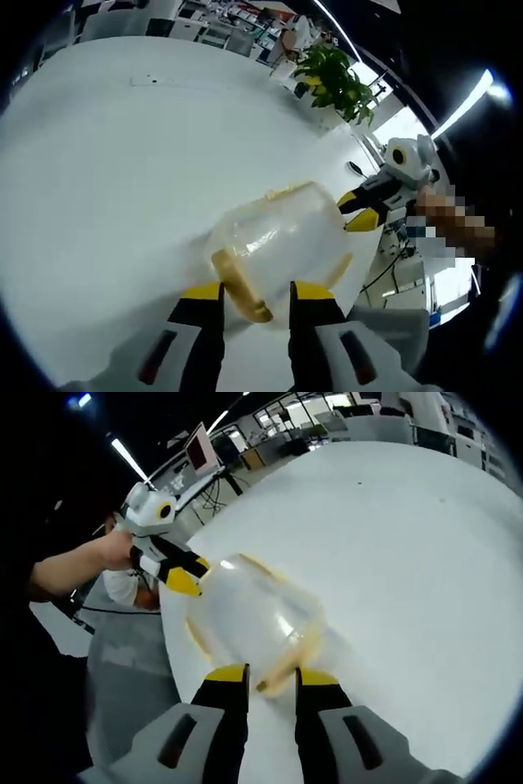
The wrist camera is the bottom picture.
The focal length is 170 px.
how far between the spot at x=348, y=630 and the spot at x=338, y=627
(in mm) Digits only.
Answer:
12
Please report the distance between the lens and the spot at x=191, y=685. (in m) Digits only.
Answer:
0.233
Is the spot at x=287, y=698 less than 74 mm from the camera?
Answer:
No.
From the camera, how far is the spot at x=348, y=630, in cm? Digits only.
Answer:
17.6
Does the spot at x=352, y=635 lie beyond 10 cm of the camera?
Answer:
Yes.
